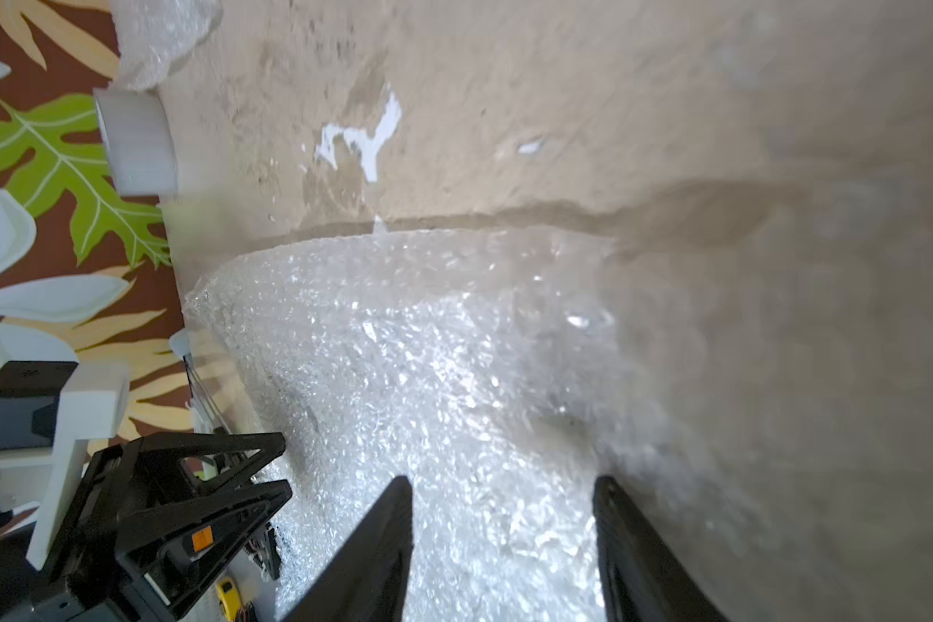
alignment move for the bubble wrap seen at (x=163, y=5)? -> 0.216 meters left, 0.127 meters up
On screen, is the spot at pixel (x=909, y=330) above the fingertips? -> yes
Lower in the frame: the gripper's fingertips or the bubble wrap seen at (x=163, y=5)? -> the gripper's fingertips
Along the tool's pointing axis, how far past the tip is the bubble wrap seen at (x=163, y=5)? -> 0.220 meters
